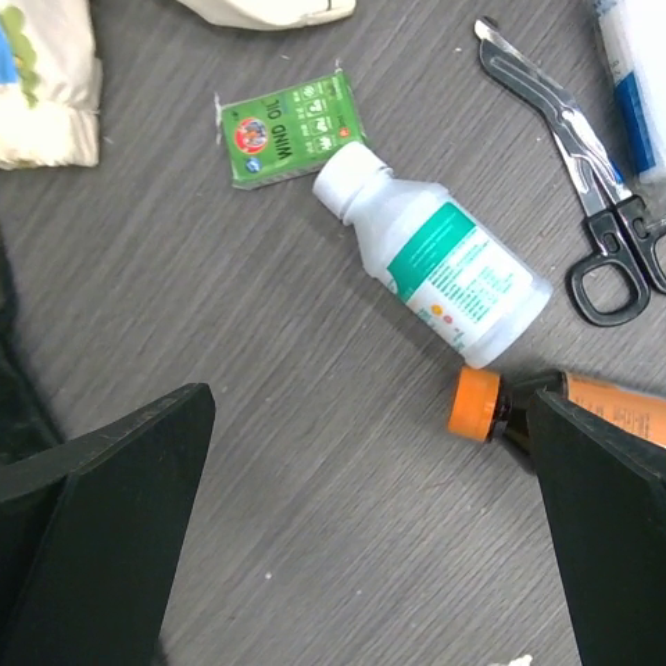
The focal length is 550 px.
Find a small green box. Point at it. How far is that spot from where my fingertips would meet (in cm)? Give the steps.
Where the fingertips would meet: at (368, 397), depth ≈ 14.9 cm
Small green box: at (282, 135), depth ≈ 23.1 cm
Ahead = object depth - fingertip depth = 23.1 - 14.9 = 8.2 cm
Right of the fingertips ≈ -3.8 cm
Down from the fingertips ≈ -10.2 cm
Distance = √(ahead² + right² + down²) = √(8.2² + (-3.8)² + (-10.2)²) = 13.6 cm
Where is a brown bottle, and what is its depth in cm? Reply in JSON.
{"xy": [491, 403], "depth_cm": 21.1}
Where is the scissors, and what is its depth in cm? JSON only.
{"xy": [620, 228], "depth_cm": 23.0}
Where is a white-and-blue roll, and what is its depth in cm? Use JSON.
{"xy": [658, 58], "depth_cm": 20.1}
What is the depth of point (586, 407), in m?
0.201
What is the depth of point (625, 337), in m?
0.237
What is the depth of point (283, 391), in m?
0.259
